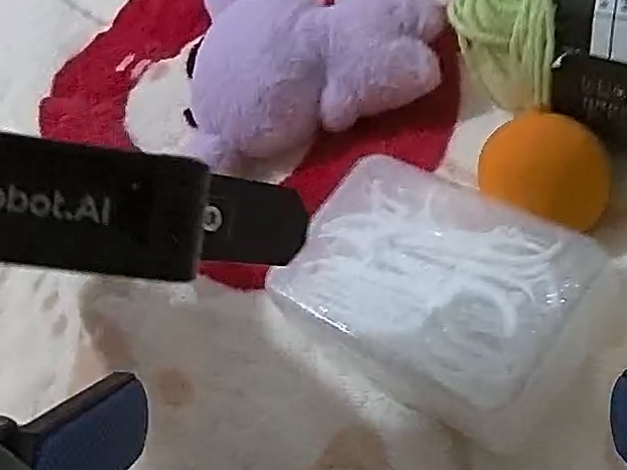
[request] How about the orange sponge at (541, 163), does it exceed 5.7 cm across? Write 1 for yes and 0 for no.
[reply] 0
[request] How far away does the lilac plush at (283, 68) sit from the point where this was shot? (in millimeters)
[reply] 274 mm
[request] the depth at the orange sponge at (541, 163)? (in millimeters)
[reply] 220 mm
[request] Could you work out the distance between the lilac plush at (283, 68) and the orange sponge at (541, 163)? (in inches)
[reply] 4.2 in
